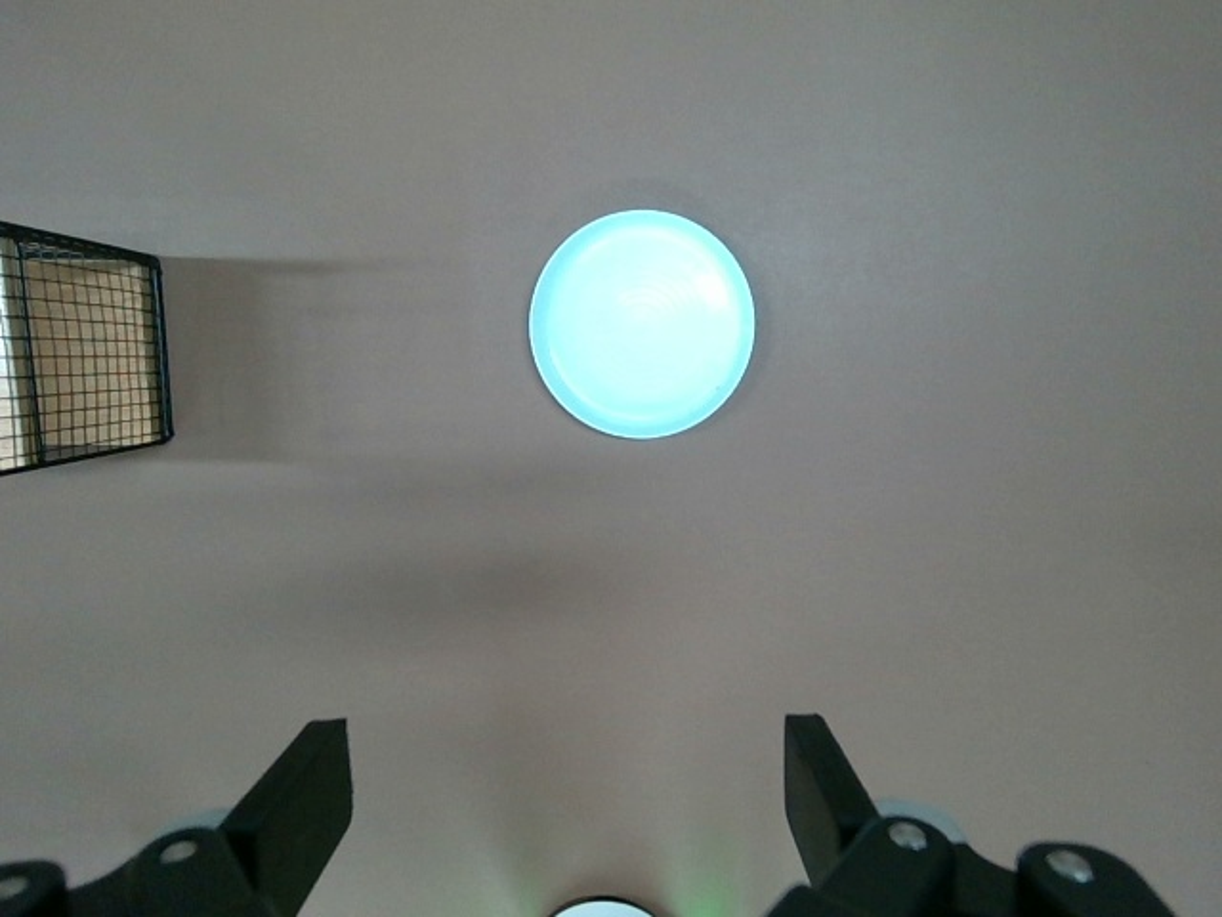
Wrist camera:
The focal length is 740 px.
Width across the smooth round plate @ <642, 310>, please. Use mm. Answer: 185mm.
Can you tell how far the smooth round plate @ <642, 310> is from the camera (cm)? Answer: 61.5cm.
